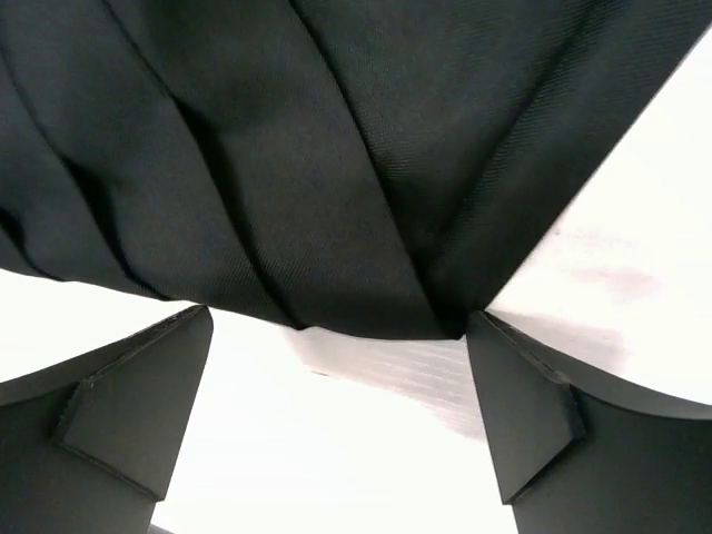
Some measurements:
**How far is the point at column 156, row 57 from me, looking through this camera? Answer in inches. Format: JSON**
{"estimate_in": 5.5}

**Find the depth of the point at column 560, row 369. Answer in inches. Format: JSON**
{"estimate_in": 3.6}

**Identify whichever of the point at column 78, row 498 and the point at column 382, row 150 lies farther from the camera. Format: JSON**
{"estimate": "point at column 382, row 150"}

